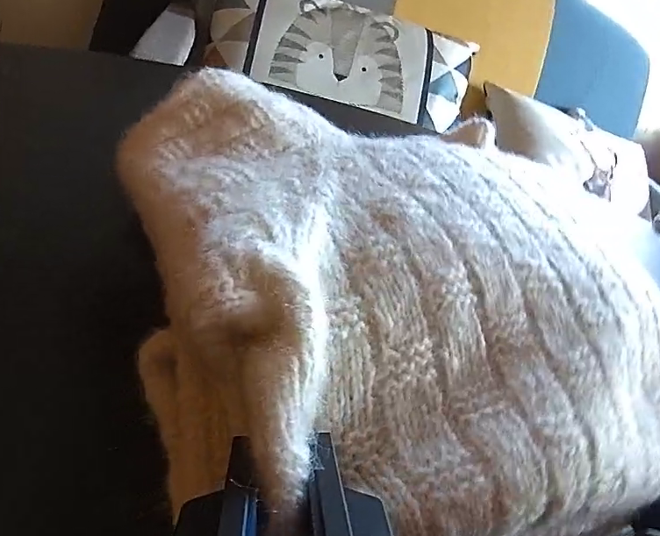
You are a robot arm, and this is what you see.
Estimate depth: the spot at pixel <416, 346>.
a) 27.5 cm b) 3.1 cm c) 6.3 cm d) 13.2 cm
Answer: d
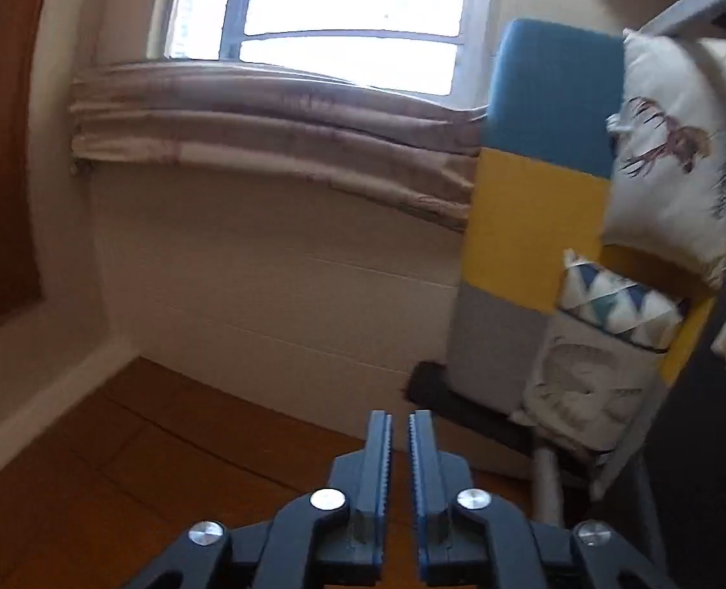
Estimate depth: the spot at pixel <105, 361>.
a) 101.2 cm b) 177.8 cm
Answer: b
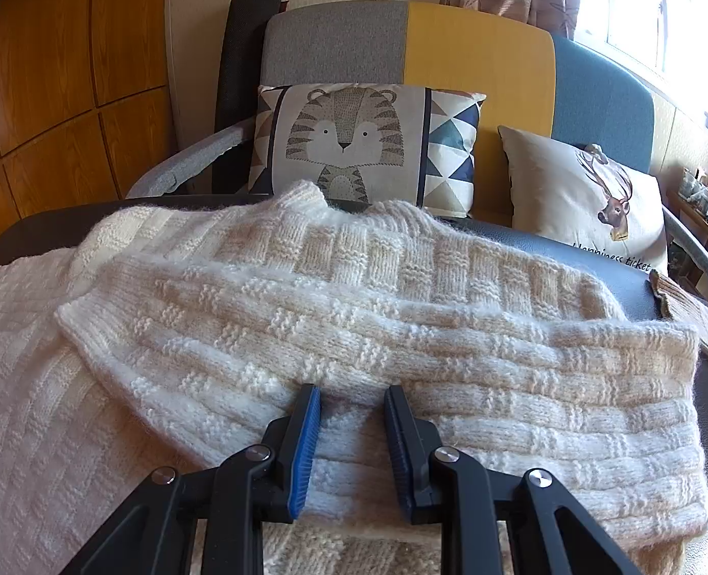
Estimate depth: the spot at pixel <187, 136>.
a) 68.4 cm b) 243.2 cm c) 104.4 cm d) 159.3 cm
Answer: c
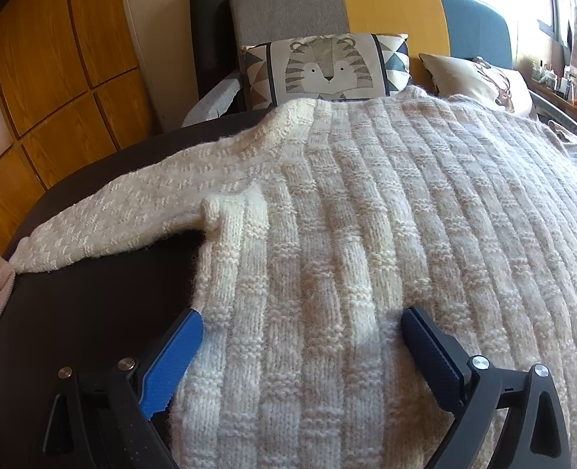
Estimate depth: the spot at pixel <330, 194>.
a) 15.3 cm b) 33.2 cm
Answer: a
